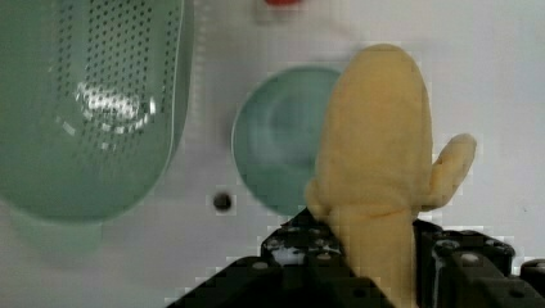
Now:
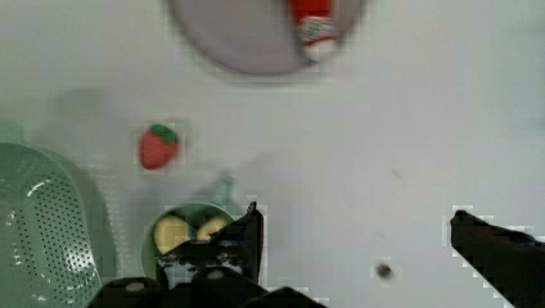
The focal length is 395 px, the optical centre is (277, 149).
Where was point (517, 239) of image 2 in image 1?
on the gripper
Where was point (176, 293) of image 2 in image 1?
on the gripper
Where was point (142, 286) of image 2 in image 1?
on the gripper
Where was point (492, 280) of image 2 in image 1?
on the gripper
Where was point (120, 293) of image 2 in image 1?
on the gripper
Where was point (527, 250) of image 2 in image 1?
on the gripper
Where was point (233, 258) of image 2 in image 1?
on the gripper
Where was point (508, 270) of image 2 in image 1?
on the gripper
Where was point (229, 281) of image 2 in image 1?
on the gripper
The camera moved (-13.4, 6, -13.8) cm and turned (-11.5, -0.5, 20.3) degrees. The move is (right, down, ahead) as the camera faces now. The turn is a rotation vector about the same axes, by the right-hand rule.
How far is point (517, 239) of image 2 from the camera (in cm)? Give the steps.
Same point in image 1: it moves with the camera, so can't triangulate
Depth by eye ≈ 13.1 cm
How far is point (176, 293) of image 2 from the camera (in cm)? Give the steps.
Same point in image 1: it moves with the camera, so can't triangulate
Depth by eye ≈ 9.8 cm
